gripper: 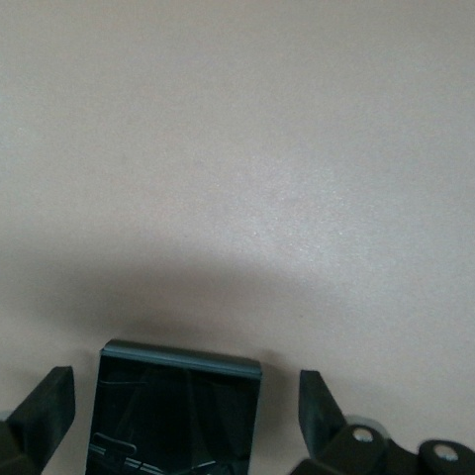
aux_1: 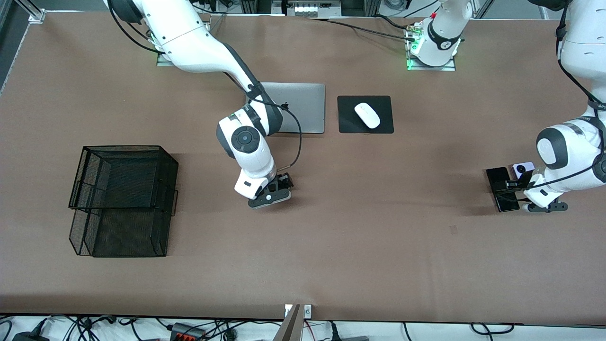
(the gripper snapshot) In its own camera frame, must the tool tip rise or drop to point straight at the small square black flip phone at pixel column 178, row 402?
Go down to aim at the small square black flip phone at pixel column 178, row 402.

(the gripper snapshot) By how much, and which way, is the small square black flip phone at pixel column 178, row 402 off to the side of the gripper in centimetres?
For the small square black flip phone at pixel column 178, row 402: 0.5 centimetres left.

